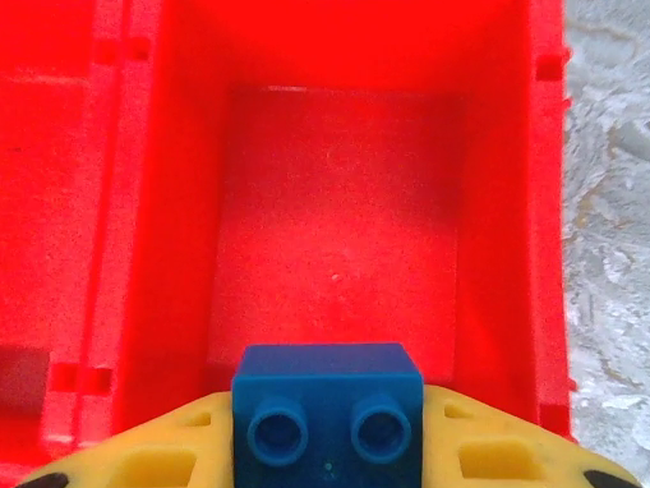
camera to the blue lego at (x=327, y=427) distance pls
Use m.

0.077 meters

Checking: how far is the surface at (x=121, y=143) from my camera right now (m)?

0.132 meters

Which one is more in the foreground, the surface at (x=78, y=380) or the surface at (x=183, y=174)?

The surface at (x=78, y=380)

